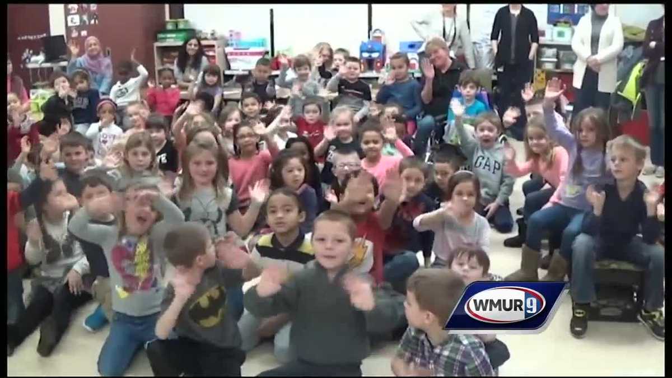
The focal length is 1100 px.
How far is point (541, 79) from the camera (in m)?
4.105
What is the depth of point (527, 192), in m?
4.185
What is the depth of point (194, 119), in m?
4.231
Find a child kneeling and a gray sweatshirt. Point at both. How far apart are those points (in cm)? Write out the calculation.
Child kneeling: pixel (199, 308), depth ≈ 406.5 cm
Gray sweatshirt: pixel (323, 317), depth ≈ 399.6 cm
Offset across the image ≈ 46.2 cm
Depth offset = 406.5 − 399.6 = 6.9 cm
Total distance = √(offset across the image² + depth offset²) = √(46.2² + 6.9²) = 46.7 cm
